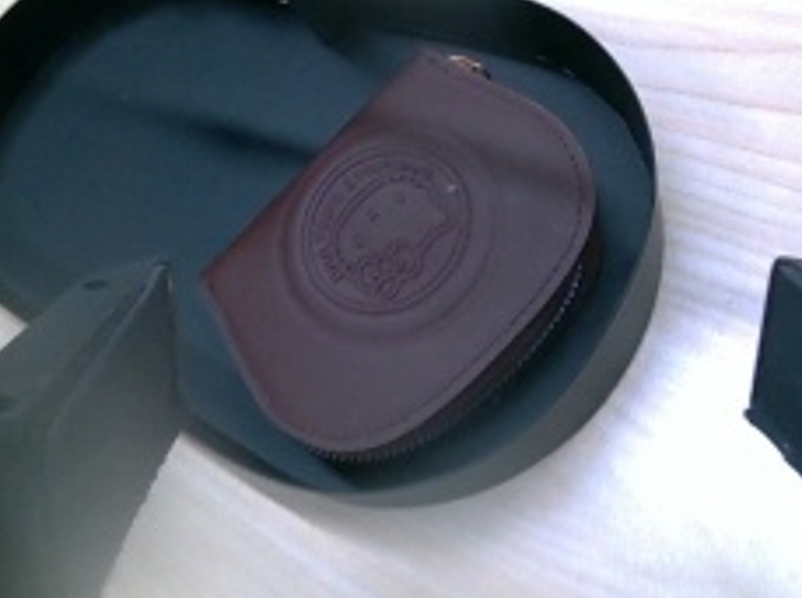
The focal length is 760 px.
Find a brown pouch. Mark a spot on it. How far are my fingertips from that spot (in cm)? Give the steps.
Where the fingertips would meet: pixel (458, 295), depth ≈ 11.2 cm
Brown pouch: pixel (401, 278), depth ≈ 19.6 cm
Ahead = object depth - fingertip depth = 19.6 - 11.2 = 8.4 cm
Right of the fingertips ≈ -0.8 cm
Down from the fingertips ≈ 0.0 cm
Total distance = √(ahead² + right² + down²) = √(8.4² + (-0.8)² + 0.0²) = 8.4 cm
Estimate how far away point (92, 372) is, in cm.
7.5
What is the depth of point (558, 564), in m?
0.18
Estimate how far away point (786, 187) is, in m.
0.20
